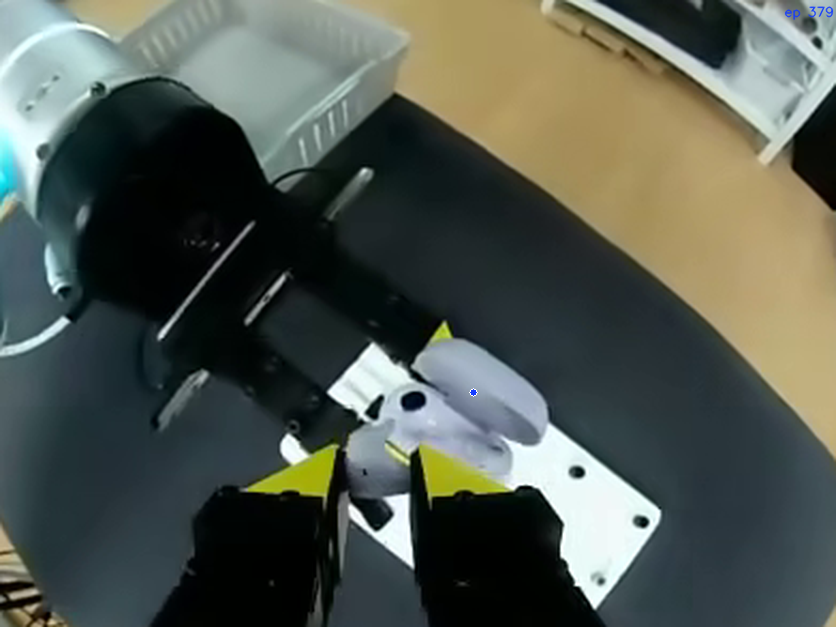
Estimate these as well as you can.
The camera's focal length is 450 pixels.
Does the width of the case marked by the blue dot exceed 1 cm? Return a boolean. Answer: True
